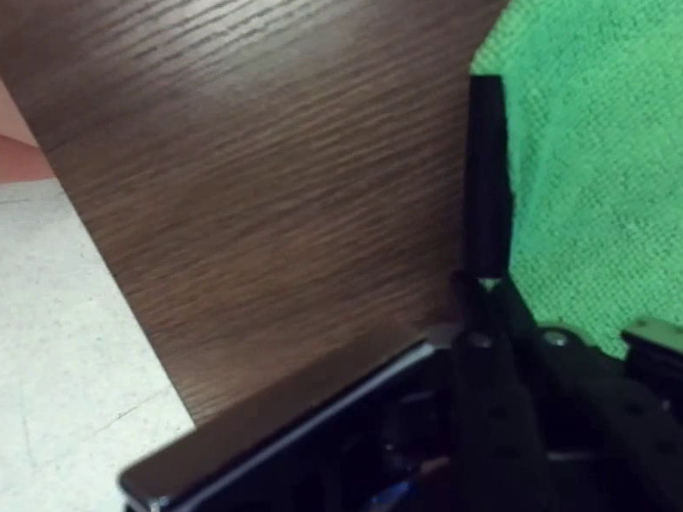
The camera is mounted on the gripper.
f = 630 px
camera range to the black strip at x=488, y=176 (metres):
0.16
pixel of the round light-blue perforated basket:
no round light-blue perforated basket in view
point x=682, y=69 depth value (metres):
0.17
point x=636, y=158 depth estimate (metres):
0.18
